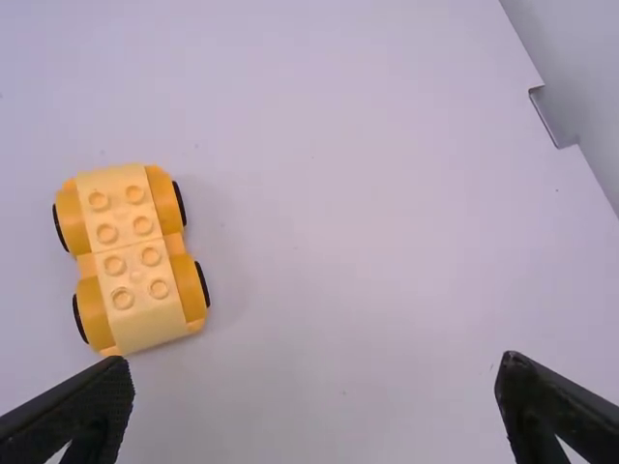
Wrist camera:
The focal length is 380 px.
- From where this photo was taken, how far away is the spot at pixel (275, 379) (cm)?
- Along the camera's viewing axis, the spot at pixel (275, 379) is 21.8 cm out.
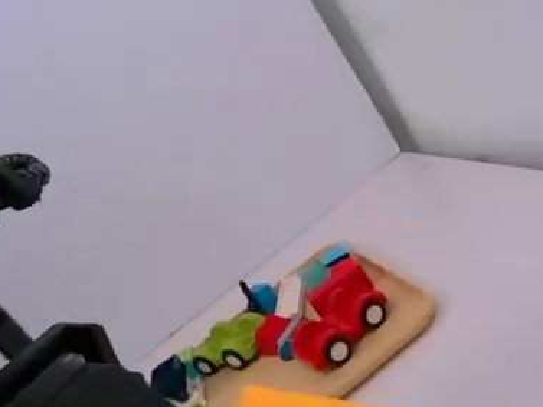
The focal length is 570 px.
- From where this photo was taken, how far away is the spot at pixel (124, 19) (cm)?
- Along the camera's viewing axis, the spot at pixel (124, 19) is 73.2 cm out.
